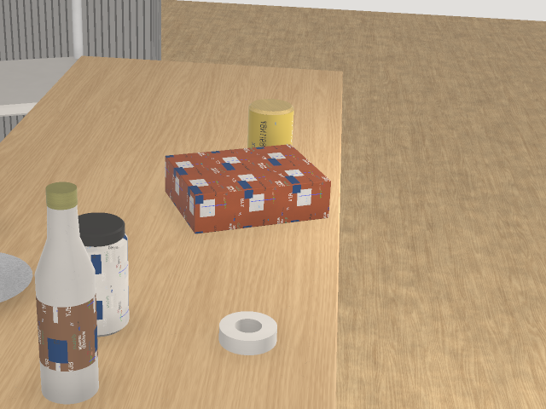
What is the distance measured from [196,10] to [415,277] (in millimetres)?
3237

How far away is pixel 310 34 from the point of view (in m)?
5.227

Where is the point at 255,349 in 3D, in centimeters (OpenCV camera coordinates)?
(-2.0, 16.5, 114.4)

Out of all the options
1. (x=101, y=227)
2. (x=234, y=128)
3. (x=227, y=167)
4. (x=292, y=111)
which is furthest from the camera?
(x=234, y=128)

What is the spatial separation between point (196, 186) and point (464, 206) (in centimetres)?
193.1

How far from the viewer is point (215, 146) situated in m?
1.767

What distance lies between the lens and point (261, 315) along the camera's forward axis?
1.191 metres

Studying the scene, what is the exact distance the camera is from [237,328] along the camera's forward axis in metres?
1.182

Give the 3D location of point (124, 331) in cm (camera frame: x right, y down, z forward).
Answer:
(-17.5, 14.9, 118.3)

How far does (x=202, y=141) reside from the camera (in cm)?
178.8

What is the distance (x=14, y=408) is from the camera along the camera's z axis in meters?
1.034

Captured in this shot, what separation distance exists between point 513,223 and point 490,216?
0.075 m

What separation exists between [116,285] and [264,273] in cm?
25.0

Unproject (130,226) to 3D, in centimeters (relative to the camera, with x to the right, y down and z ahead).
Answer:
(-20.6, 3.1, 144.9)

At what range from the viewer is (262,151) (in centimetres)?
158.1

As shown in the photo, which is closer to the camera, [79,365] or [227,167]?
[79,365]

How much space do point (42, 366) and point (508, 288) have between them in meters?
1.900

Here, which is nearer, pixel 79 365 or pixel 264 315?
pixel 79 365

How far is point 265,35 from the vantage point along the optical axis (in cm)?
517.1

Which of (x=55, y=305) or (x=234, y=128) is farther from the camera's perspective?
(x=234, y=128)

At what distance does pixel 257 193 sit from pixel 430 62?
3.526 meters

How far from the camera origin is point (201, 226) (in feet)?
4.698

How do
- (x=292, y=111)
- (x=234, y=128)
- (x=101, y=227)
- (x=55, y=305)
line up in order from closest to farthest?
(x=55, y=305) → (x=101, y=227) → (x=292, y=111) → (x=234, y=128)
